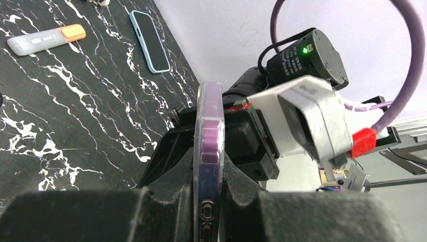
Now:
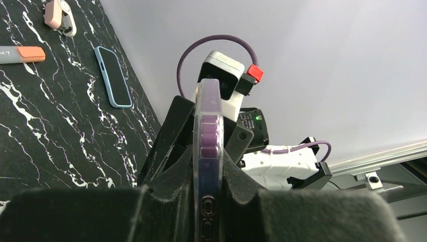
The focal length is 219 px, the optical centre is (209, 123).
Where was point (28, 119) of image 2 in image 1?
[80, 96]
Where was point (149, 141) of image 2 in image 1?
[189, 102]
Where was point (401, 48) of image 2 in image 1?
out of view
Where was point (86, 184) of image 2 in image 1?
[135, 149]
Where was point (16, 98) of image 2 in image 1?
[68, 78]
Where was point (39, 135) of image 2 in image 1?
[91, 110]
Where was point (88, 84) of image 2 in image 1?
[127, 53]
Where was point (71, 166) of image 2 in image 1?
[121, 134]
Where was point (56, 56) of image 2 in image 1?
[95, 30]
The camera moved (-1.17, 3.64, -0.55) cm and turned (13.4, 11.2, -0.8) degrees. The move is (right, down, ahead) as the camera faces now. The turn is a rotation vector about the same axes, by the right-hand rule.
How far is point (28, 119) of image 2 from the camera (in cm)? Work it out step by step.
Match in image 1: (80, 96)
Lens distortion: small
With the camera's turn undone = (80, 96) rotated by (-13.4, -11.2, 0.8) degrees = (14, 145)
Parallax in y = 145 - 119 = 26 px
Pixels from centre = 145 - 123 = 22 px
Depth = (focal length * move down - pixels from centre * move ahead) / parallax = (219 * 3.64 - 22 * (-0.55)) / 26 = (797.16 - (-12.1)) / 26 = 809.26 / 26 = 31.1 cm
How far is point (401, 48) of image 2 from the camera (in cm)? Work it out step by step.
Match in image 1: out of view, so can't triangulate
Depth by eye: about 62.2 cm
